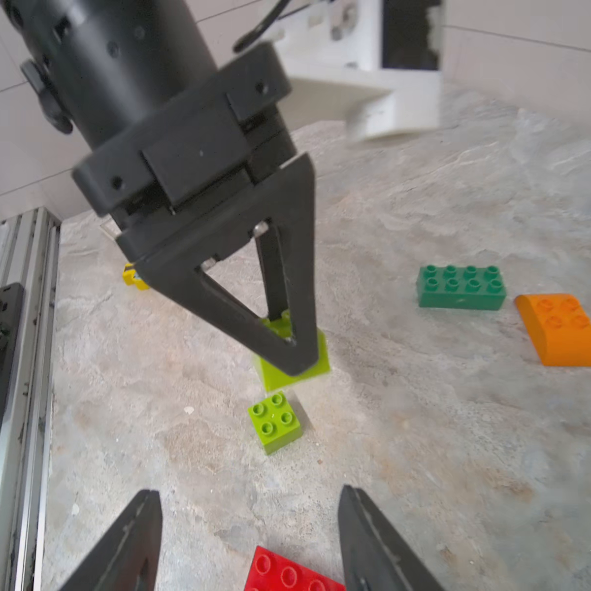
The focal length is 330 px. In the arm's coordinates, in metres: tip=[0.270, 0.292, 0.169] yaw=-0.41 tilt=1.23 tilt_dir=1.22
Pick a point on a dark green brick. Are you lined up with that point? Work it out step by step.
Dark green brick: at (471, 288)
Where the gripper would land if lowered straight down: (289, 578)
Gap right in the image ≈ 0.173 m
Gap up in the image ≈ 0.186 m
Image right, in the arm's axes = (cos(yaw), sin(yaw)) = (cos(-0.41), sin(-0.41)) = (0.917, -0.399)
Image up, in the arm's axes = (-sin(yaw), cos(yaw)) = (0.399, 0.917)
Move = gap right × image right + gap up × image up = 0.173 × (0.917, -0.399) + 0.186 × (0.399, 0.917) = (0.233, 0.102) m
New position = tip + move = (0.270, 0.292) + (0.233, 0.102) = (0.503, 0.394) m
Length of the move = √(0.233² + 0.102²) = 0.254 m
Lined up (within 0.02 m)? 0.254 ≥ 0.02, so no
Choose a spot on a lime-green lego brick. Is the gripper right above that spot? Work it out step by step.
Lime-green lego brick: at (277, 425)
Where the gripper would land if lowered straight down: (289, 578)
Gap right in the image ≈ -0.003 m
Gap up in the image ≈ 0.087 m
Image right, in the arm's axes = (cos(yaw), sin(yaw)) = (cos(-0.41), sin(-0.41)) = (0.917, -0.399)
Image up, in the arm's axes = (-sin(yaw), cos(yaw)) = (0.399, 0.917)
Move = gap right × image right + gap up × image up = -0.003 × (0.917, -0.399) + 0.087 × (0.399, 0.917) = (0.032, 0.081) m
New position = tip + move = (0.270, 0.292) + (0.032, 0.081) = (0.302, 0.373) m
Length of the move = √(0.032² + 0.081²) = 0.087 m
Lined up (within 0.02 m)? 0.087 ≥ 0.02, so no
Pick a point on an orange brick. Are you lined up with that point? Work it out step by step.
Orange brick: at (563, 333)
Where the gripper would land if lowered straight down: (289, 578)
Gap right in the image ≈ 0.217 m
Gap up in the image ≈ 0.133 m
Image right, in the arm's axes = (cos(yaw), sin(yaw)) = (cos(-0.41), sin(-0.41)) = (0.917, -0.399)
Image up, in the arm's axes = (-sin(yaw), cos(yaw)) = (0.399, 0.917)
Move = gap right × image right + gap up × image up = 0.217 × (0.917, -0.399) + 0.133 × (0.399, 0.917) = (0.252, 0.035) m
New position = tip + move = (0.270, 0.292) + (0.252, 0.035) = (0.522, 0.327) m
Length of the move = √(0.252² + 0.035²) = 0.254 m
Lined up (within 0.02 m)? 0.254 ≥ 0.02, so no
